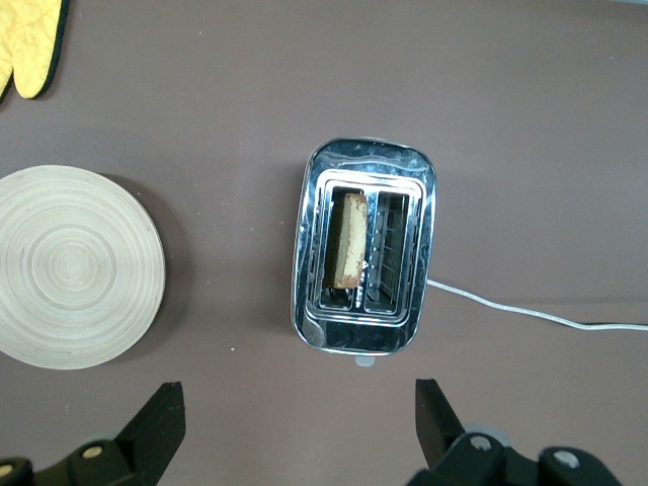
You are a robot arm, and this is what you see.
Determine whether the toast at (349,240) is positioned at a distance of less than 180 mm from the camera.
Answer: No
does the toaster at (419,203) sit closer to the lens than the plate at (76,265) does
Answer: Yes
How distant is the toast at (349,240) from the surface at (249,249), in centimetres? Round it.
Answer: Approximately 26 cm
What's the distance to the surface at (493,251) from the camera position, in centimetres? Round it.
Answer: Approximately 63 cm
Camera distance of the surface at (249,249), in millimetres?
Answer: Approximately 614 mm
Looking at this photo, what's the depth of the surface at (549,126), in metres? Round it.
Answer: Approximately 0.62 m
